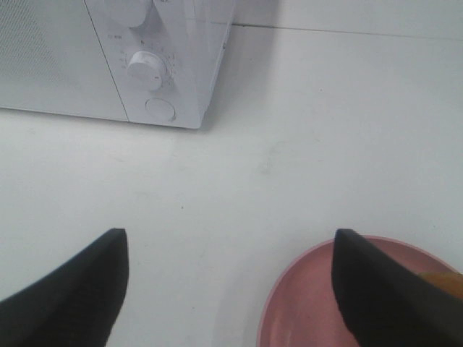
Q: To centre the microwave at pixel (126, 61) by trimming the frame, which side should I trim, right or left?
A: right
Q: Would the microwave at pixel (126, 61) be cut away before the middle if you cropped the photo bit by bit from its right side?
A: no
